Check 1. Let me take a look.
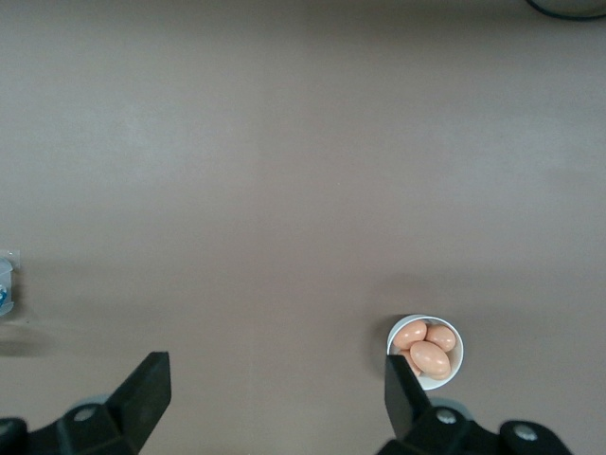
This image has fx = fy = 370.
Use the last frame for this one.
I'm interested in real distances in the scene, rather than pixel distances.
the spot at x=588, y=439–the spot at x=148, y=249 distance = 32 in
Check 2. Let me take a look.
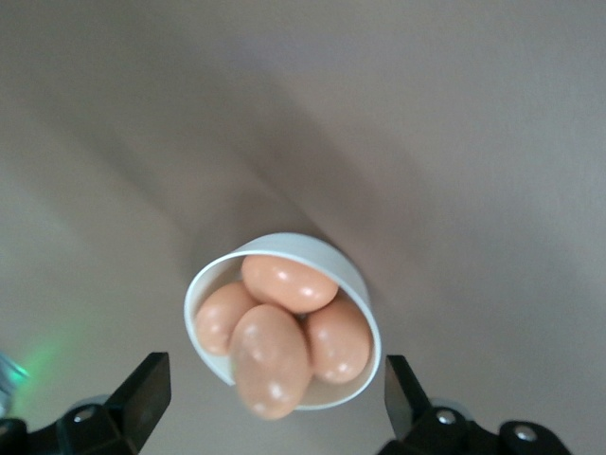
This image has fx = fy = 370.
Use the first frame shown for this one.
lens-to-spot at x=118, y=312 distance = 23 in
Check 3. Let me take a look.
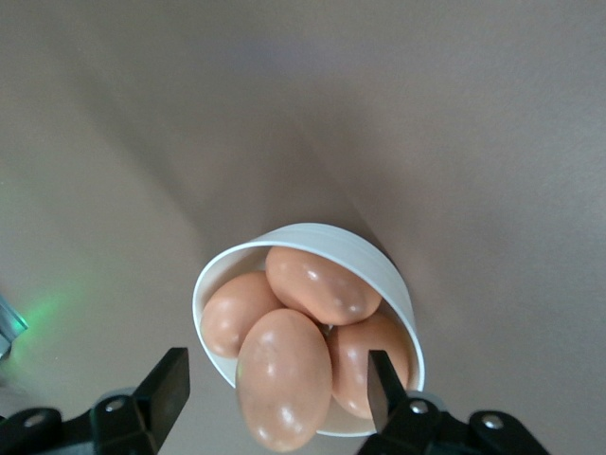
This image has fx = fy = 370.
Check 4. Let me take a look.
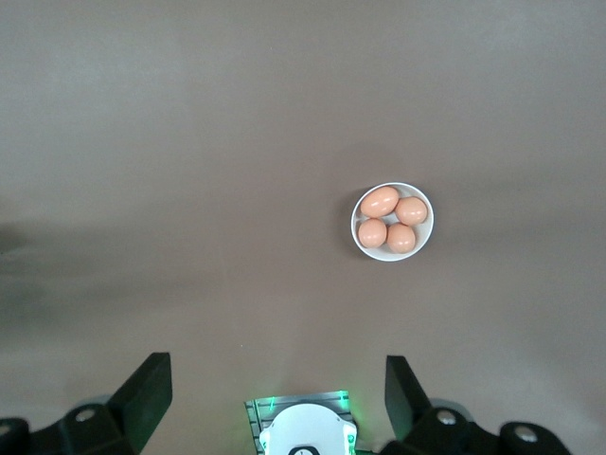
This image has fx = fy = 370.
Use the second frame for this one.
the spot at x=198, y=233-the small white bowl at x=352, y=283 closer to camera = the small white bowl at x=352, y=283
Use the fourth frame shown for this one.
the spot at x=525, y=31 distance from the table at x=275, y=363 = 25 in
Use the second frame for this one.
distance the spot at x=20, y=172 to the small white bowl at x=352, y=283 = 10 in
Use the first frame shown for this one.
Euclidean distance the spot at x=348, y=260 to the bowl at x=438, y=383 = 9 in
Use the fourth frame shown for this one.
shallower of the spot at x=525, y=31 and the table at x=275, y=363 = the spot at x=525, y=31
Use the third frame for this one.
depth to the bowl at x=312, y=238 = 7 in
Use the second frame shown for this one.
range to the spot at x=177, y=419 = 14 in
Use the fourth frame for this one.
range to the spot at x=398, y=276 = 24 in
